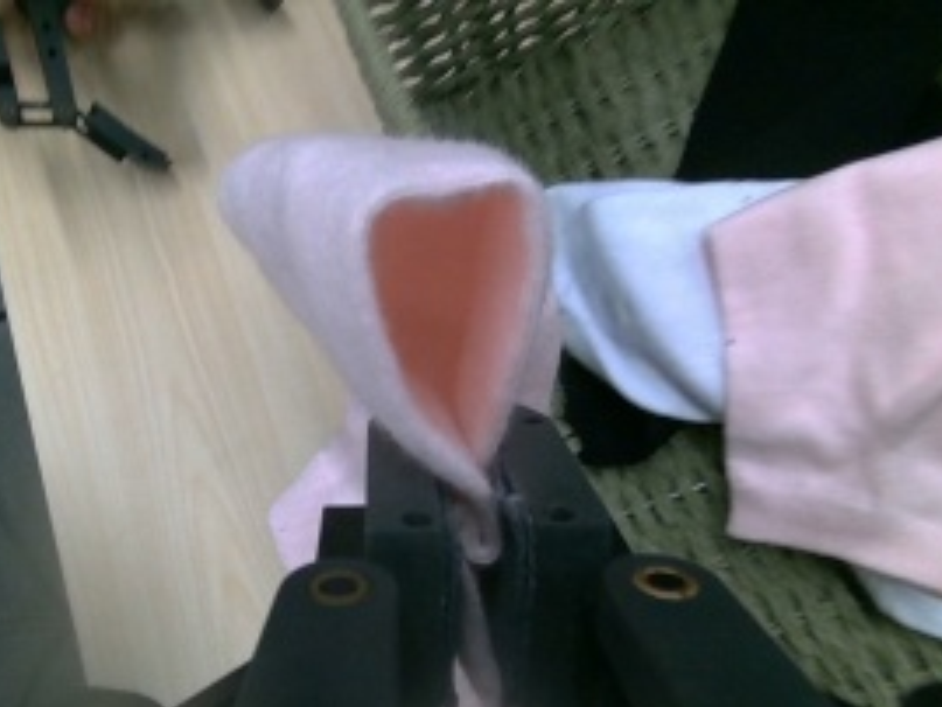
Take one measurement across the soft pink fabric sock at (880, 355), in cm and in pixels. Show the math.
Actual size ~ 12.3 cm
Edge pixels: (845, 170), (925, 585)
Size in the image = sqrt((925 - 845)**2 + (585 - 170)**2) = 423 px
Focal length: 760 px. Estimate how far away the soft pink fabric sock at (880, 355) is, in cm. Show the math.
Depth = focal length * actual size / size in the image = 760 * 12.3 / 423 = 22.1 cm
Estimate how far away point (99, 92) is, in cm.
37.9
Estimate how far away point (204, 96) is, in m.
0.36
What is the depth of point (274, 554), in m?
0.30
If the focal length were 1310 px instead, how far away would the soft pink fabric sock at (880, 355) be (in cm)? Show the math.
Depth = focal length * actual size / size in the image = 1310 * 12.3 / 423 = 38.1 cm
